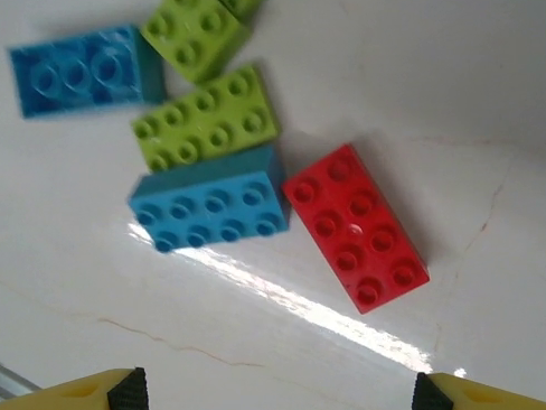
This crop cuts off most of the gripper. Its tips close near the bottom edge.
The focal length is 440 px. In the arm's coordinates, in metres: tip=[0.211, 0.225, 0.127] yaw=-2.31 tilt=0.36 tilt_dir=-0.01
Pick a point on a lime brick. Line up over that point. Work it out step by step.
Lime brick: pixel (223, 119)
Spot straight below the gripper: (333, 274)
Error right in the picture ≈ -0.051 m
Error up in the picture ≈ 0.062 m
Picture right, in the arm's axes = (cos(yaw), sin(yaw)) = (cos(-2.31), sin(-2.31)) = (-0.674, -0.739)
Picture up, in the arm's axes = (-sin(yaw), cos(yaw)) = (0.739, -0.674)
Move = error right * picture right + error up * picture up = -0.051 * (-0.674, -0.739) + 0.062 * (0.739, -0.674) = (0.080, -0.004) m
New position = tip + move = (0.211, 0.225) + (0.080, -0.004) = (0.291, 0.221) m
Distance to move = sqrt(0.080^2 + (-0.004)^2) = 0.080 m
Lined up already (within 0.02 m)? 0.080 >= 0.02, so no
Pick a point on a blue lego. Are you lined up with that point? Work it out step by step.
Blue lego: pixel (105, 66)
Spot straight below the gripper: (333, 274)
Error right in the picture ≈ -0.099 m
Error up in the picture ≈ 0.084 m
Picture right, in the arm's axes = (cos(yaw), sin(yaw)) = (cos(-2.31), sin(-2.31)) = (-0.674, -0.739)
Picture up, in the arm's axes = (-sin(yaw), cos(yaw)) = (0.739, -0.674)
Move = error right * picture right + error up * picture up = -0.099 * (-0.674, -0.739) + 0.084 * (0.739, -0.674) = (0.129, 0.017) m
New position = tip + move = (0.211, 0.225) + (0.129, 0.017) = (0.340, 0.242) m
Distance to move = sqrt(0.129^2 + 0.017^2) = 0.130 m
Lined up (within 0.02 m)? 0.130 >= 0.02, so no
